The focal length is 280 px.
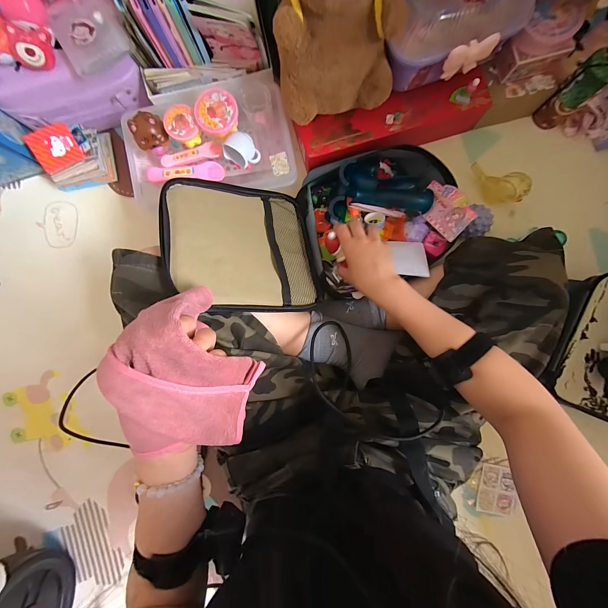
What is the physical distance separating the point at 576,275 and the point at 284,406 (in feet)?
2.056

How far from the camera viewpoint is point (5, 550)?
1.784ft

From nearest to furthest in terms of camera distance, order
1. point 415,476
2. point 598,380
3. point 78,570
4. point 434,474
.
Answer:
1. point 415,476
2. point 434,474
3. point 598,380
4. point 78,570

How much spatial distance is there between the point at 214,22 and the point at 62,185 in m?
0.396

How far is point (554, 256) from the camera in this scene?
0.386 m

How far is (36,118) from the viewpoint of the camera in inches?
18.81

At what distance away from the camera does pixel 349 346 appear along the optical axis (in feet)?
1.458

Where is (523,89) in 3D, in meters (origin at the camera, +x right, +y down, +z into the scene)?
(0.384, -0.375, 0.482)

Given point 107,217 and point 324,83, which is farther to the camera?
point 107,217

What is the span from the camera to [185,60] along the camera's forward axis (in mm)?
441

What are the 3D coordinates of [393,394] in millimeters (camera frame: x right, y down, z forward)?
(122, 124, 378)

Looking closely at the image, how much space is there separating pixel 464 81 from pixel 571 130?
27.5 cm

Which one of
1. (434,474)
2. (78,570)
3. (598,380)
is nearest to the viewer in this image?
(434,474)

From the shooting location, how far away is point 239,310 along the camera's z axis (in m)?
0.376

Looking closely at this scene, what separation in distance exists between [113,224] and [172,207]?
246 millimetres

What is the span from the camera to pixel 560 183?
57.5 cm

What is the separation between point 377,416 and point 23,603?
2.126ft

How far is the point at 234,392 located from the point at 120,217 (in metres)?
0.489

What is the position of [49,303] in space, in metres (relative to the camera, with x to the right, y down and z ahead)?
(-0.509, -0.001, 0.551)

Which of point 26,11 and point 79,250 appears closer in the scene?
point 26,11

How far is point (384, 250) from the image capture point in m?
0.393

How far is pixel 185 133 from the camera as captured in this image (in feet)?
1.418

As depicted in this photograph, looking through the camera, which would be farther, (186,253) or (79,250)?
(79,250)
